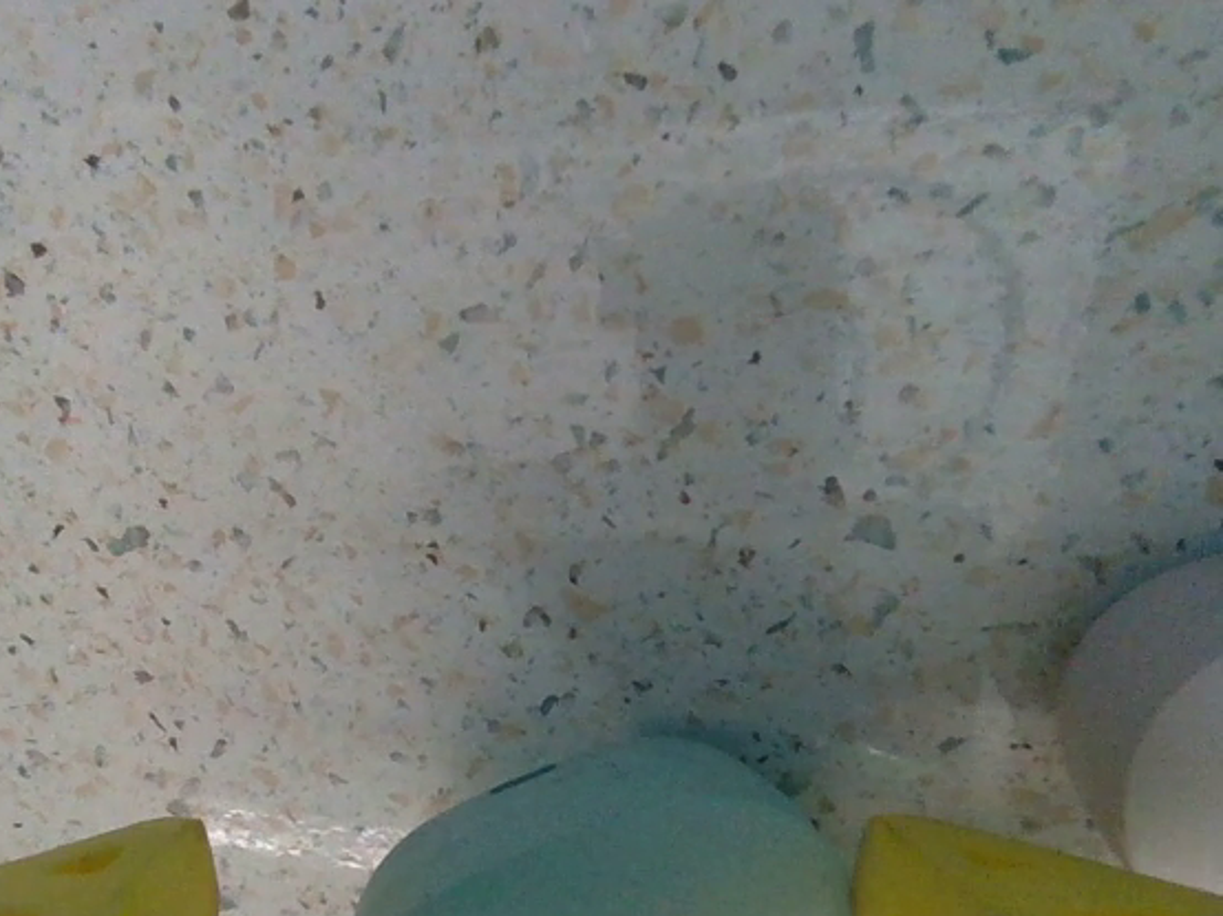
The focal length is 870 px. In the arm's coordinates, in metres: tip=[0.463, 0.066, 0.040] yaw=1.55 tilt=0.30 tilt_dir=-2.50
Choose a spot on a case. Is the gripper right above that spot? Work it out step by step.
Case: pixel (605, 906)
Where the gripper would land: (532, 859)
Gap right in the image ~ 0.009 m
Gap up in the image ~ 0.003 m
Image right, in the arm's axes = (cos(yaw), sin(yaw)) = (cos(1.55), sin(1.55)) = (0.021, 1.000)
Image up, in the arm's axes = (-sin(yaw), cos(yaw)) = (-1.000, 0.021)
Move = gap right * image right + gap up * image up = 0.009 * (0.021, 1.000) + 0.003 * (-1.000, 0.021) = (-0.003, 0.009) m
New position = tip + move = (0.463, 0.066) + (-0.003, 0.009) = (0.460, 0.075) m
Length of the move = sqrt((-0.003)**2 + 0.009**2) = 0.009 m
Lined up (within 0.02 m)? 0.009 < 0.02, so yes
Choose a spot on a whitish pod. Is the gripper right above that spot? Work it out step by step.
Whitish pod: pixel (1157, 707)
Where the gripper would land: (532, 859)
Gap right in the image ~ 0.061 m
Gap up in the image ~ 0.019 m
Image right, in the arm's axes = (cos(yaw), sin(yaw)) = (cos(1.55), sin(1.55)) = (0.021, 1.000)
Image up, in the arm's axes = (-sin(yaw), cos(yaw)) = (-1.000, 0.021)
Move = gap right * image right + gap up * image up = 0.061 * (0.021, 1.000) + 0.019 * (-1.000, 0.021) = (-0.018, 0.061) m
New position = tip + move = (0.463, 0.066) + (-0.018, 0.061) = (0.445, 0.127) m
Length of the move = sqrt((-0.018)**2 + 0.061**2) = 0.064 m
Lined up (within 0.02 m)? 0.064 >= 0.02, so no
